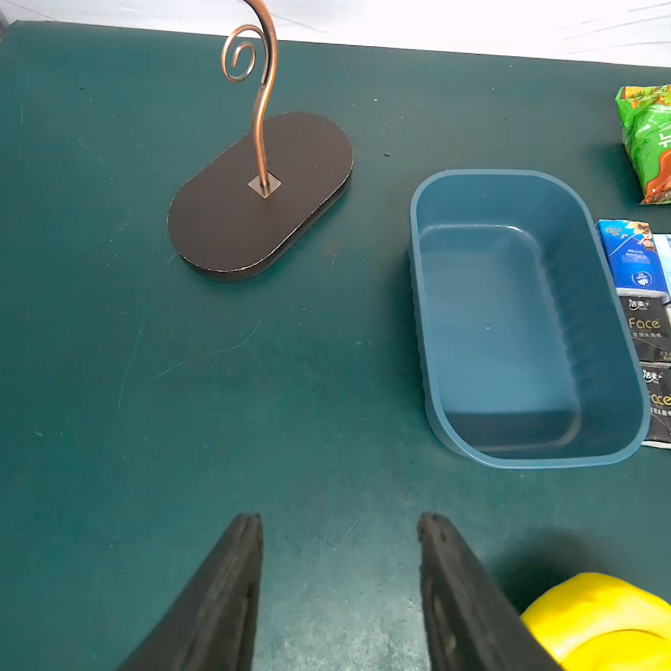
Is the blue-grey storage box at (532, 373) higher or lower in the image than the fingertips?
higher
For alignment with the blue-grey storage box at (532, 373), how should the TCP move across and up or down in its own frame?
right: 17.1cm and down: 10.0cm
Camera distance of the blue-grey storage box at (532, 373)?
33.8cm
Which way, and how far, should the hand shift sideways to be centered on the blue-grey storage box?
right: 17.1cm
